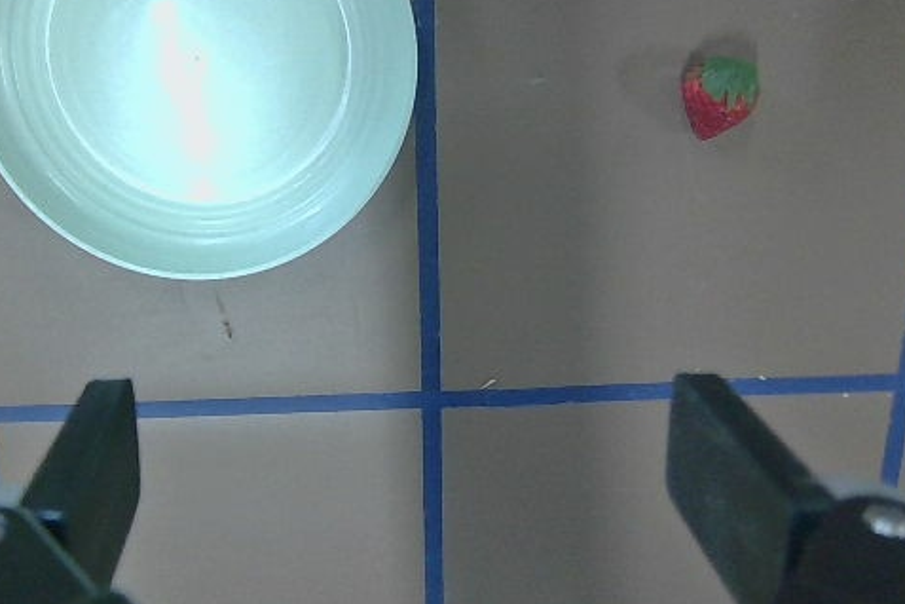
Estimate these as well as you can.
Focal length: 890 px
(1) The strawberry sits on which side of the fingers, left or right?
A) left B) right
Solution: B) right
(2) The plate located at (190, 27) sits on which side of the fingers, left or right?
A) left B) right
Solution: A) left
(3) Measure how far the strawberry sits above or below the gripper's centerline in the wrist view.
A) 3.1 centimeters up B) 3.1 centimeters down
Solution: A) 3.1 centimeters up
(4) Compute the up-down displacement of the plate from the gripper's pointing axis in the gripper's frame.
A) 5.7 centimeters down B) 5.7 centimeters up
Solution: B) 5.7 centimeters up
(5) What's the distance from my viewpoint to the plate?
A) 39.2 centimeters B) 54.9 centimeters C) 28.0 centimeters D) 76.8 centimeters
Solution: A) 39.2 centimeters
